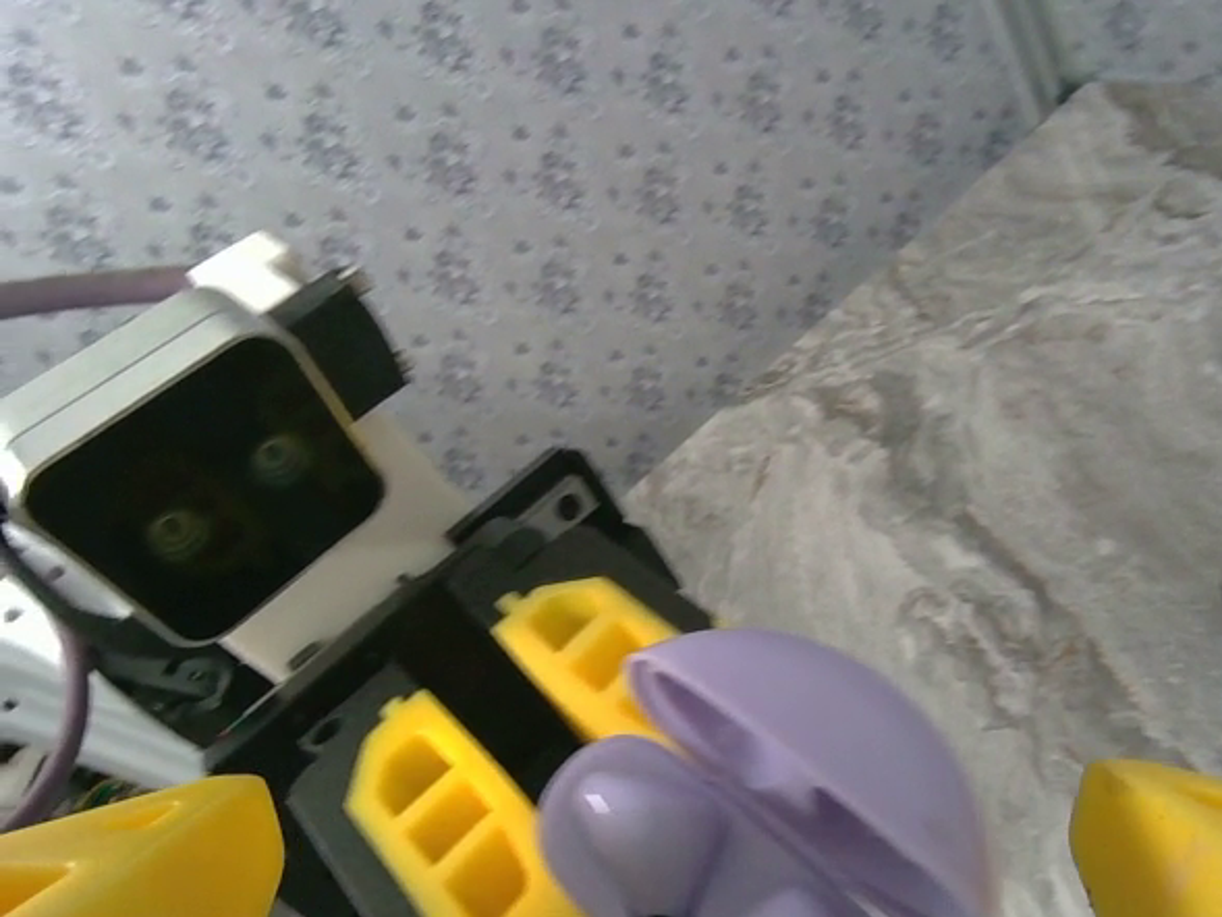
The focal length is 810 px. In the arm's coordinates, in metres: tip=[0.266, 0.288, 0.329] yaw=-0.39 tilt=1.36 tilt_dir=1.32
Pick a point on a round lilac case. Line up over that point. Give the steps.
Round lilac case: at (716, 859)
Where the gripper would land: (676, 804)
Offset right in the image ≈ 0.004 m
Offset up in the image ≈ -0.007 m
Image right, in the arm's axes = (cos(yaw), sin(yaw)) = (cos(-0.39), sin(-0.39)) = (0.925, -0.380)
Image up, in the arm's axes = (-sin(yaw), cos(yaw)) = (0.380, 0.925)
Move = offset right × image right + offset up × image up = 0.004 × (0.925, -0.380) + (-0.007) × (0.380, 0.925) = (0.001, -0.008) m
New position = tip + move = (0.266, 0.288) + (0.001, -0.008) = (0.267, 0.280) m
Distance to move = √(0.001² + (-0.008)²) = 0.008 m
Lined up before the move (within 0.02 m)? 0.008 < 0.02, so yes
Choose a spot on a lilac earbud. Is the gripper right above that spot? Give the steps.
Lilac earbud: at (656, 835)
Where the gripper would land: (676, 804)
Offset right in the image ≈ 0.001 m
Offset up in the image ≈ -0.006 m
Image right, in the arm's axes = (cos(yaw), sin(yaw)) = (cos(-0.39), sin(-0.39)) = (0.925, -0.380)
Image up, in the arm's axes = (-sin(yaw), cos(yaw)) = (0.380, 0.925)
Move = offset right × image right + offset up × image up = 0.001 × (0.925, -0.380) + (-0.006) × (0.380, 0.925) = (-0.001, -0.006) m
New position = tip + move = (0.266, 0.288) + (-0.001, -0.006) = (0.265, 0.282) m
Distance to move = √((-0.001)² + (-0.006)²) = 0.006 m
Lined up (within 0.02 m)? 0.006 < 0.02, so yes
